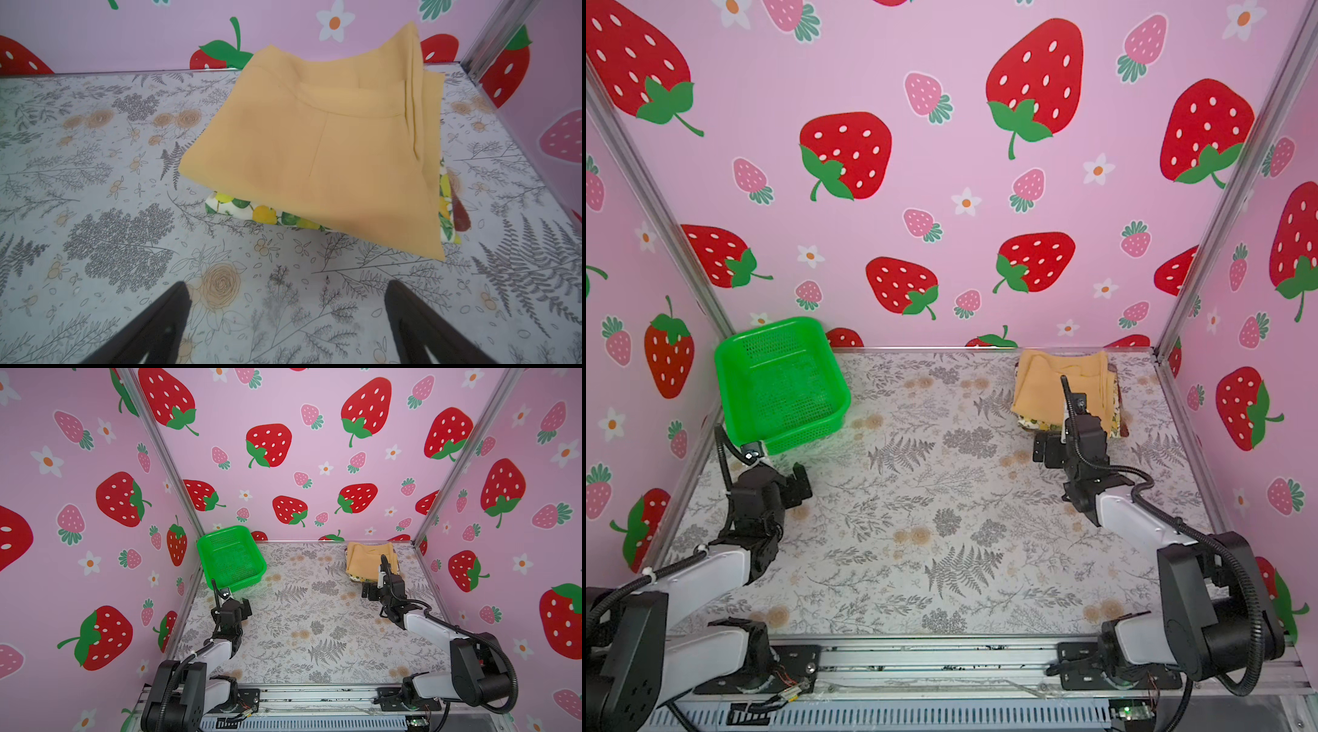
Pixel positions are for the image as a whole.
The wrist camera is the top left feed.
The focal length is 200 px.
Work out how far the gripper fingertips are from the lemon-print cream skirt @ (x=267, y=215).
9.6 cm

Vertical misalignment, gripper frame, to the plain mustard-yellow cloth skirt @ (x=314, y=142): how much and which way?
up by 2.4 cm

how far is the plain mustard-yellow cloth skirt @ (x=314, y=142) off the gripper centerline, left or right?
right by 3.0 cm

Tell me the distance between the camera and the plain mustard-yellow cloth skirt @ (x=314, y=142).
20.6 cm

